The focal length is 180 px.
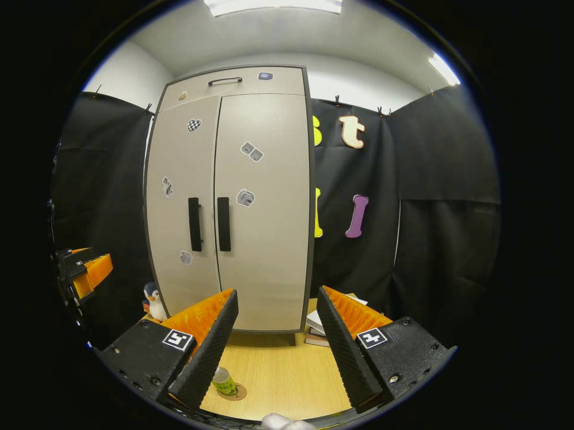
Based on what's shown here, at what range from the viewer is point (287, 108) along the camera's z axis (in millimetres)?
418

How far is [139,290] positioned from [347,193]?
144.0 centimetres

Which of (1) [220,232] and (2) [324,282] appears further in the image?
(2) [324,282]

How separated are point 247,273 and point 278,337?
1.258 feet

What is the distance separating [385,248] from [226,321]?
4.289ft

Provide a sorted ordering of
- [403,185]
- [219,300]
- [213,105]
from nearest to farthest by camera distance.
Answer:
1. [219,300]
2. [213,105]
3. [403,185]

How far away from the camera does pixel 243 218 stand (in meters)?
0.424

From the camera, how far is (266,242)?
17.28 inches

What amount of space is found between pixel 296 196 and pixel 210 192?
211 millimetres

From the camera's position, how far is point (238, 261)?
43.0 cm

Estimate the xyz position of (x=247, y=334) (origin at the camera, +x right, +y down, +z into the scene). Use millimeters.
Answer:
(-148, 535, 548)

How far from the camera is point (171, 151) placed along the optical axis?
0.388 meters

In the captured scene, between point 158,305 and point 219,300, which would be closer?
point 219,300

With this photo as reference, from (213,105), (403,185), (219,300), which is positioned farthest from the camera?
(403,185)

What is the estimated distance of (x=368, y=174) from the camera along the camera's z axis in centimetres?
112.9

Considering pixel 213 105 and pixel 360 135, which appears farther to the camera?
pixel 360 135

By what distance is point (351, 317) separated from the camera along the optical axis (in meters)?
0.092

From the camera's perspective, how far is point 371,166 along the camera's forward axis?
1.129 m

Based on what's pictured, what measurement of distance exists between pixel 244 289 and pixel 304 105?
2.015 feet

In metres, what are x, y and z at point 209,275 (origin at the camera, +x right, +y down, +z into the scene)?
(-0.203, 0.178, 0.422)

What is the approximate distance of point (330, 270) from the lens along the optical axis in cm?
112.3

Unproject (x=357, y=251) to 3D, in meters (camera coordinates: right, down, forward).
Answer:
(0.481, 0.272, 1.139)

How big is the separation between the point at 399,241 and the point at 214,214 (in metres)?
1.259
